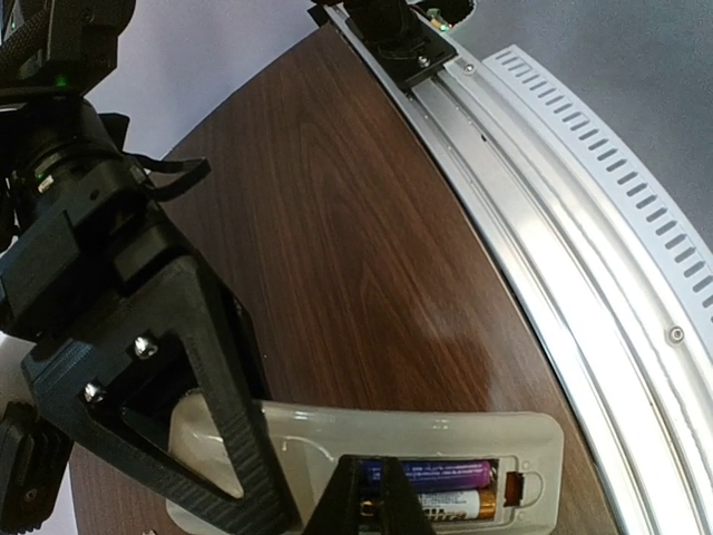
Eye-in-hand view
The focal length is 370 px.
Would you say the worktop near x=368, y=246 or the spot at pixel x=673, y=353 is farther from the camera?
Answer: That's the worktop near x=368, y=246.
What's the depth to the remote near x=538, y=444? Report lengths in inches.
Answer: Depth: 4.1 inches.
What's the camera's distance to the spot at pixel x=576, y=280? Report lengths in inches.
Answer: It's 8.2 inches away.
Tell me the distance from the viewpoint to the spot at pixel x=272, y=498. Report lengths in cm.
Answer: 8.7 centimetres from the camera.
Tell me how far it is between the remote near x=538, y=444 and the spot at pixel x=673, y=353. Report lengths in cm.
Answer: Approximately 13.8 centimetres.
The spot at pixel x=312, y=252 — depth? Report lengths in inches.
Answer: About 12.4 inches from the camera.
